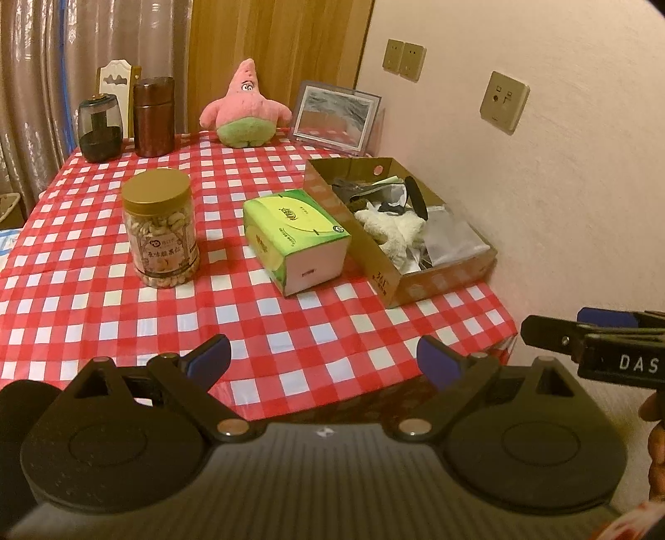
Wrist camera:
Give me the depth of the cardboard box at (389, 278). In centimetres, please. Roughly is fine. 40 cm
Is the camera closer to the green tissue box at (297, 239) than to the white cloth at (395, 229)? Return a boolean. True
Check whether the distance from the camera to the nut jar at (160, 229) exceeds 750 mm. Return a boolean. False
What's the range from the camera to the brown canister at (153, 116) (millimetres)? 602 mm
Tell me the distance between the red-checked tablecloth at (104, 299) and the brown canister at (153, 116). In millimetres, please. 487 mm
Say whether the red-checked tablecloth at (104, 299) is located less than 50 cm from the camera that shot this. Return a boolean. True
